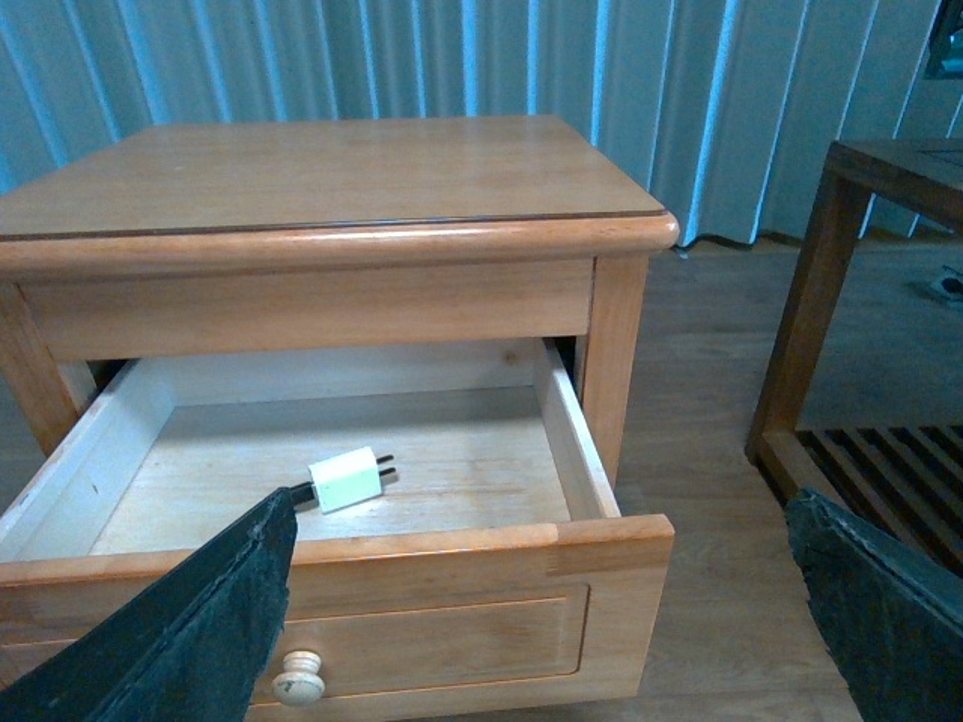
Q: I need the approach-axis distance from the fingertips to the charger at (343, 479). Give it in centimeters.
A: 26.1cm
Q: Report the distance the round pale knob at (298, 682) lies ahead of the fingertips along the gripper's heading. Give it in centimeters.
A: 9.7cm
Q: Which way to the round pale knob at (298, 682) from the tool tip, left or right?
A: Left
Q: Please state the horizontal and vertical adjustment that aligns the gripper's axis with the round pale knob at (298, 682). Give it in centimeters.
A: Left by 9.8cm and down by 20.6cm
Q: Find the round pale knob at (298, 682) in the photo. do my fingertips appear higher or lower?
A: Higher
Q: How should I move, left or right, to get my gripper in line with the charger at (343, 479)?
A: Left
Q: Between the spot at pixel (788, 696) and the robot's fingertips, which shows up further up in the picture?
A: The robot's fingertips
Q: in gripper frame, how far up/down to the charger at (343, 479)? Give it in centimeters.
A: Down by 21.9cm
